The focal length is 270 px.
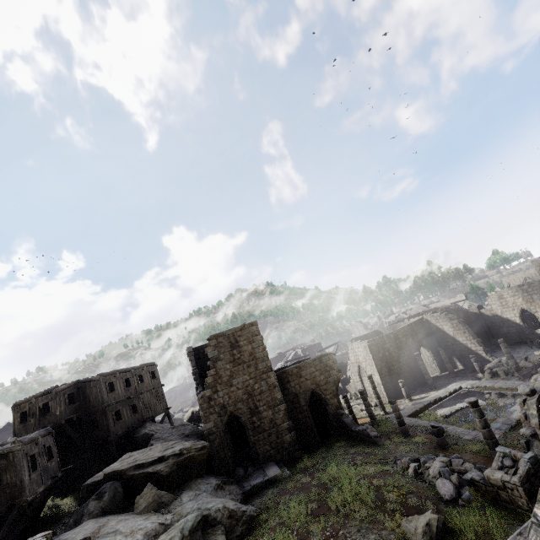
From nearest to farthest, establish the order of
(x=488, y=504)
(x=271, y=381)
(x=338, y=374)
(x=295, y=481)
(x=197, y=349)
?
(x=488, y=504) < (x=295, y=481) < (x=271, y=381) < (x=338, y=374) < (x=197, y=349)

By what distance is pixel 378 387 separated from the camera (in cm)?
3158

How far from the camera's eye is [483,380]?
88.4 ft

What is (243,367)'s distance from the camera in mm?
20953

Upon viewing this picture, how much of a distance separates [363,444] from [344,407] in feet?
54.6

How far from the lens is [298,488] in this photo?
48.6 ft

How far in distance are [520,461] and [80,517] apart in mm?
22254

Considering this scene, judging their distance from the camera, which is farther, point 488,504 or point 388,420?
point 388,420

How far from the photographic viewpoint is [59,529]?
52.6 feet

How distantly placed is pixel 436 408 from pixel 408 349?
9.50m

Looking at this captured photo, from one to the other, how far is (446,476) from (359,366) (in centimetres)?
2275

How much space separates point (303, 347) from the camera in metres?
66.9

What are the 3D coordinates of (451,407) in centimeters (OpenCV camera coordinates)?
(1631, 1230, 2422)

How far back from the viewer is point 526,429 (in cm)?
1158

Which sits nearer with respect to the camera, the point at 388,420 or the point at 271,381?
the point at 271,381

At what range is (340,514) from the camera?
11.2 meters

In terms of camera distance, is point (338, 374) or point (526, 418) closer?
point (526, 418)

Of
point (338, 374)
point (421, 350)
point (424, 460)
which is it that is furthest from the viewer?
point (421, 350)

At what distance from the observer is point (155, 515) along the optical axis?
13.0 metres

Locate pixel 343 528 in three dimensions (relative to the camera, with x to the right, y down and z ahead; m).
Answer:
(2.81, 9.83, 10.27)

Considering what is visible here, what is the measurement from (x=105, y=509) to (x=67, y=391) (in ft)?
44.7

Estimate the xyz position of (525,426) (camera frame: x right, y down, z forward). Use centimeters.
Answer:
(1123, 688, 1188)

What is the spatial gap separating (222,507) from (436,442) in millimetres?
14220
